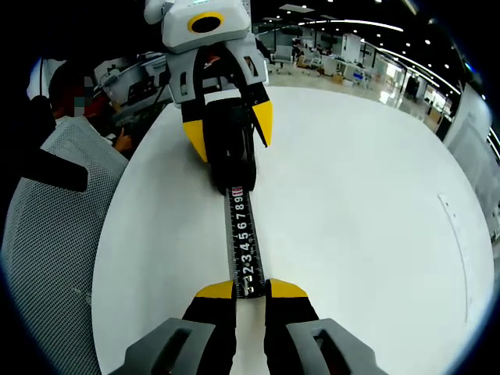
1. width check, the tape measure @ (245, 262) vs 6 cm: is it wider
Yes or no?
No.
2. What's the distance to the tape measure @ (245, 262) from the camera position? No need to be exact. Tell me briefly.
It's roughly 13 cm from the lens.
